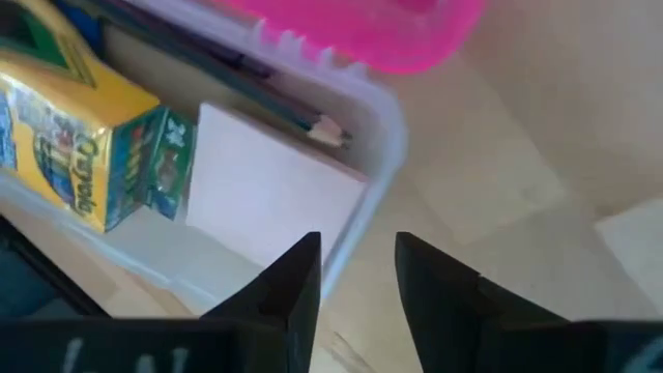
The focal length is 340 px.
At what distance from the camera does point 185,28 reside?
142 mm

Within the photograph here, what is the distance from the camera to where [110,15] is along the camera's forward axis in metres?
0.142

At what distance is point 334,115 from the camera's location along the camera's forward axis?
143 mm

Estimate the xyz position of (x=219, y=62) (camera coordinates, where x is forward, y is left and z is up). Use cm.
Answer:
(14.0, 4.7, 5.2)

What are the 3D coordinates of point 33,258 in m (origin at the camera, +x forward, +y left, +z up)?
(0.281, 0.251, -0.061)

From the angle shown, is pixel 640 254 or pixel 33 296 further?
pixel 33 296

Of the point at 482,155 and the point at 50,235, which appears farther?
the point at 50,235

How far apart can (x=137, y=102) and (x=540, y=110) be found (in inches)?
6.09

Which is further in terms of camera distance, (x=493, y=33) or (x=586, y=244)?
(x=586, y=244)

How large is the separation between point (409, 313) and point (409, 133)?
0.073 meters

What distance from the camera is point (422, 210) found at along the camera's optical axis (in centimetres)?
15.0

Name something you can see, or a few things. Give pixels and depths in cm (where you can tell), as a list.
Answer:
- crayon box (89, 140): 13.1 cm
- pink lid (363, 29)
- pencil (312, 126): 14.1 cm

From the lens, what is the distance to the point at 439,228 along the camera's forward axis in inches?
5.96

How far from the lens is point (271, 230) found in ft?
0.522

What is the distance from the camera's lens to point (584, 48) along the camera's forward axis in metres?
0.106

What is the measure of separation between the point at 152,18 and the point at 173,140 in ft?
0.172

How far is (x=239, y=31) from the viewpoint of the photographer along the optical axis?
137 millimetres
